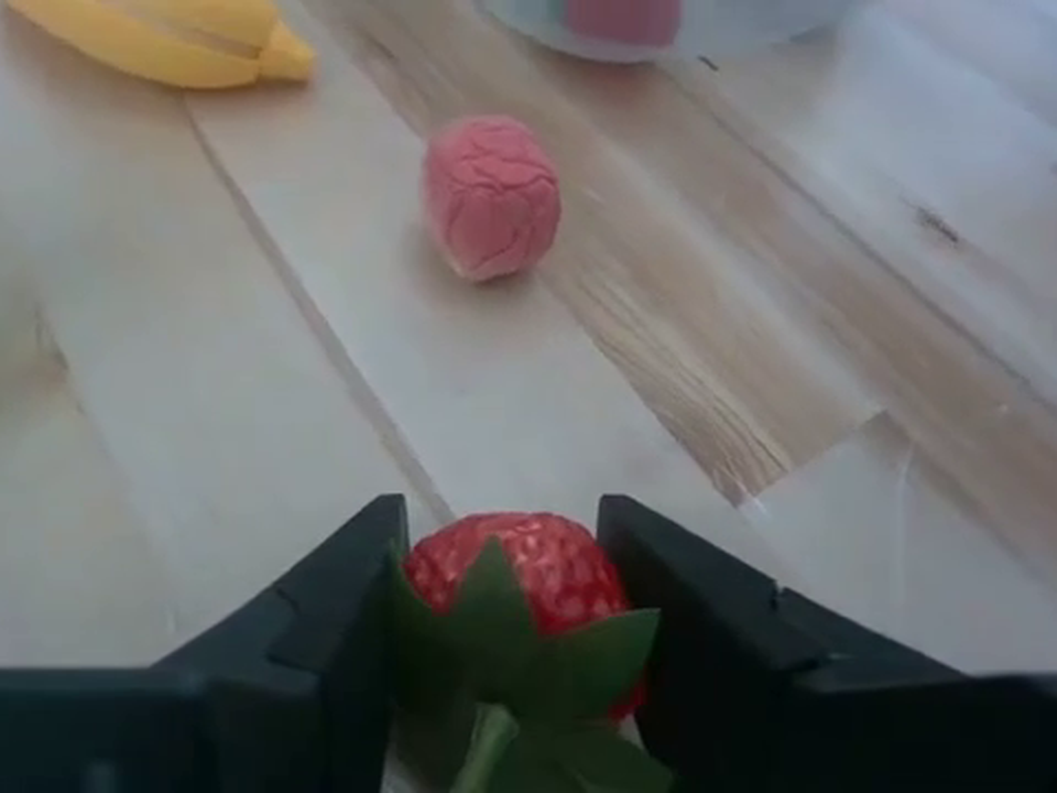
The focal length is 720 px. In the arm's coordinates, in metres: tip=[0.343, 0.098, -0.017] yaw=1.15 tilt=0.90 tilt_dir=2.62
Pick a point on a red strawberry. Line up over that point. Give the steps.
Red strawberry: at (511, 578)
Where the gripper would land: (495, 539)
Offset right in the picture ≈ -0.005 m (as if seen from straight overhead; perspective puts the point's pixel right of the landing spot)
Offset up in the picture ≈ -0.015 m
Picture right, in the arm's axes = (cos(yaw), sin(yaw)) = (cos(1.15), sin(1.15)) = (0.408, 0.913)
Picture up, in the arm's axes = (-sin(yaw), cos(yaw)) = (-0.913, 0.408)
Move = offset right × picture right + offset up × picture up = -0.005 × (0.408, 0.913) + (-0.015) × (-0.913, 0.408) = (0.012, -0.011) m
Target = tip + move = (0.343, 0.098) + (0.012, -0.011) = (0.355, 0.087) m
Distance to move = √(0.012² + (-0.011)²) = 0.016 m
Lined up to begin with (within 0.02 m)? 0.016 < 0.02, so yes
